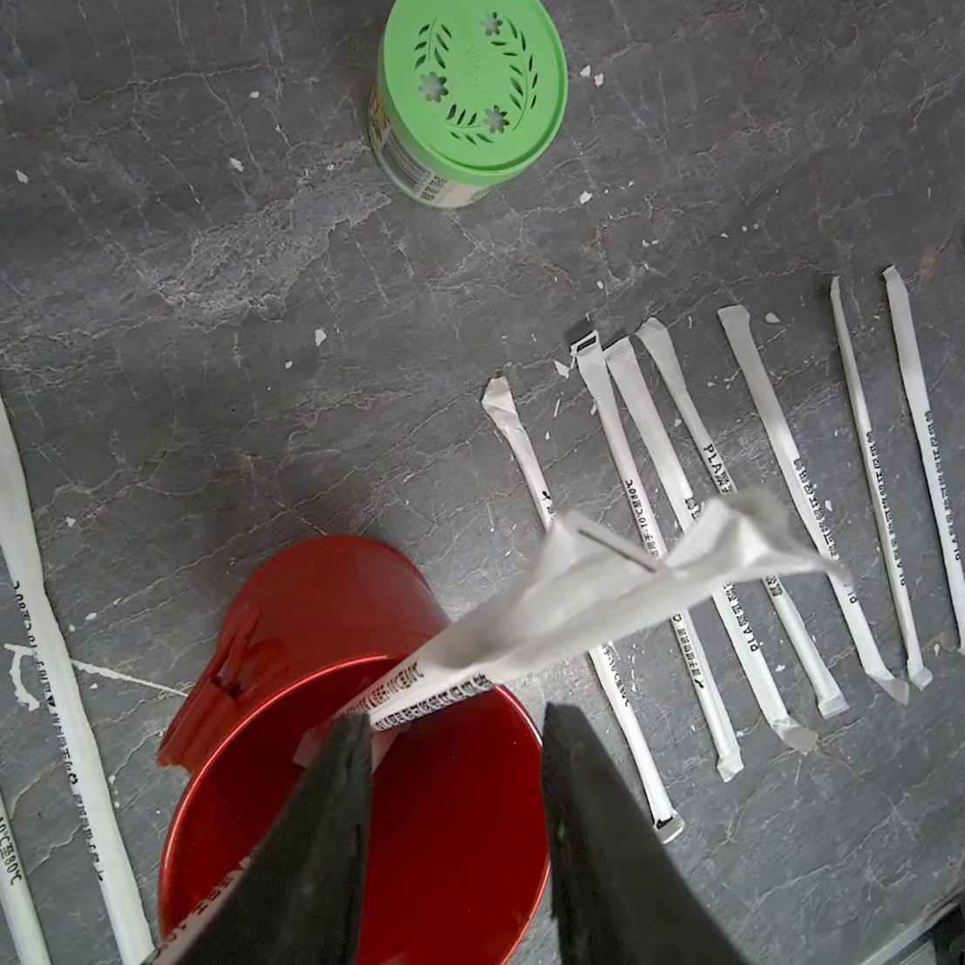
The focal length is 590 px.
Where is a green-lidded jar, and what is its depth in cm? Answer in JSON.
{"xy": [469, 91], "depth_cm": 20.4}
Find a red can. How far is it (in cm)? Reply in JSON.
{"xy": [335, 610], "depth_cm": 17.0}
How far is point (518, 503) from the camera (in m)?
0.269
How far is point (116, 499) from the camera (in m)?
0.220
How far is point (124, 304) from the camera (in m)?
0.219
